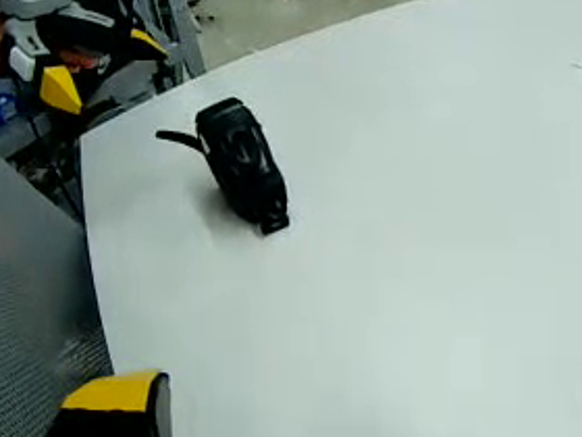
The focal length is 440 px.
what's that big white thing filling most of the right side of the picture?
a white tabletop

For the log: distance between pixel x=333, y=90 and the case located at x=244, y=159? I need it in m. Reply in plain English.
The distance separating pixel x=333, y=90 and the case located at x=244, y=159 is roughly 0.229m.

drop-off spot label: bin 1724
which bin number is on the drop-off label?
the drop-off label says bin 1724.

camera to the case located at x=244, y=159 distance pls
I need it in m. Reply in plain English.
From the lens, the case located at x=244, y=159 is about 0.333m away.

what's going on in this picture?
a black object with a strap sticking out is lying on a white table, with black and yellow robot parts at the left edge.

Depth ordering question: pixel x=418, y=204 in front of pixel x=375, y=63 relative to the camera? Write 1 for yes and 0 for no.
1

